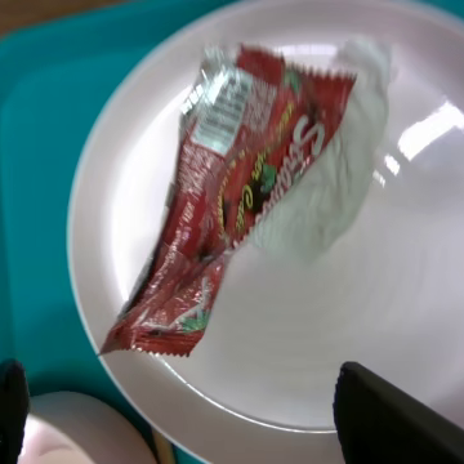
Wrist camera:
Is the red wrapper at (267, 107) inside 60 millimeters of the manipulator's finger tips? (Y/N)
N
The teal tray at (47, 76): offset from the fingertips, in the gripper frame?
left by 69 millimeters; up by 54 millimeters; forward by 154 millimeters
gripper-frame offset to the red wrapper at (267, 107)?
right by 31 millimeters; up by 49 millimeters; forward by 81 millimeters
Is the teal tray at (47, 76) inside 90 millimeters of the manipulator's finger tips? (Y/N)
N
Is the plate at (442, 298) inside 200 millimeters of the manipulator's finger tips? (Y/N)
Y
